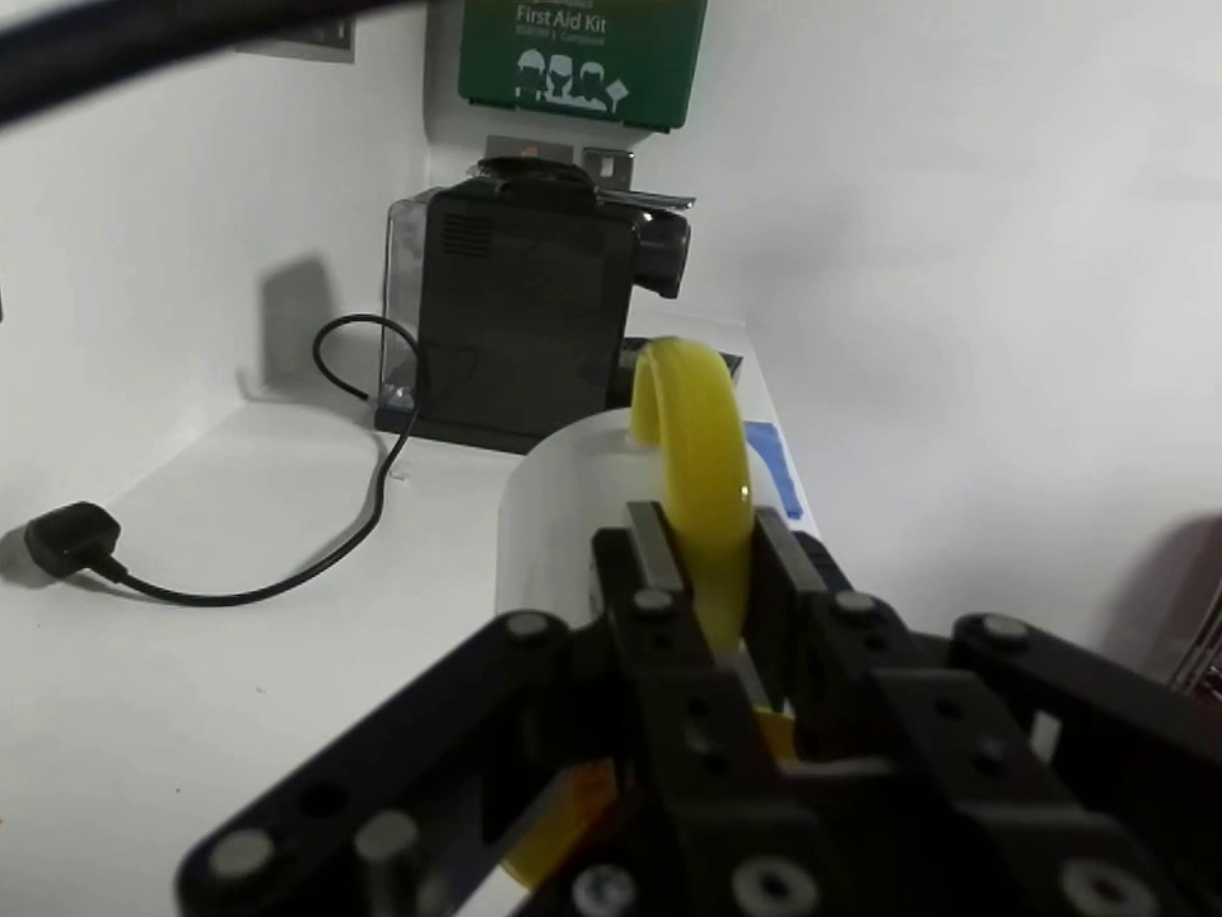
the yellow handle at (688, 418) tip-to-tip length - 2.4 inches
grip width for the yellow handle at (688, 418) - 0.6 inches
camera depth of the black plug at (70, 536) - 21.8 inches
